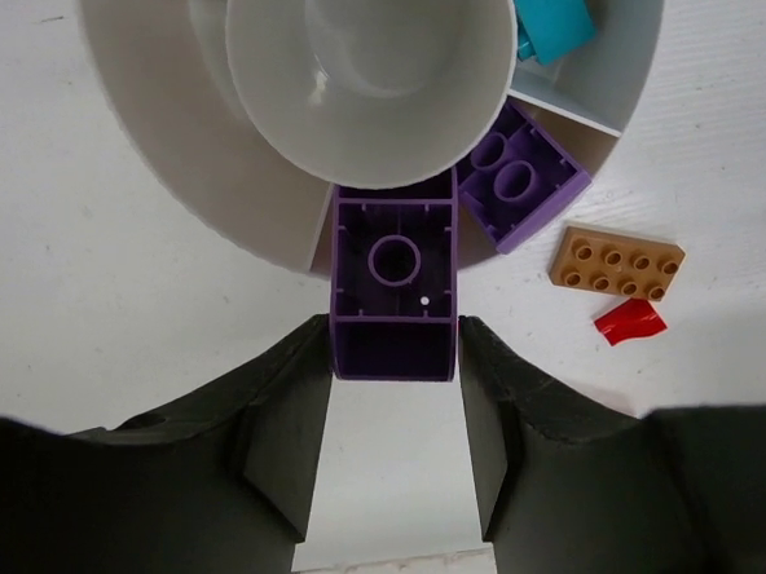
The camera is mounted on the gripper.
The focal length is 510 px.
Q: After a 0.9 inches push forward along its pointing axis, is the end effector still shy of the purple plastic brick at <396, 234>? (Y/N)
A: N
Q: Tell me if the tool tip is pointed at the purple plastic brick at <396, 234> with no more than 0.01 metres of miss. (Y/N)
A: N
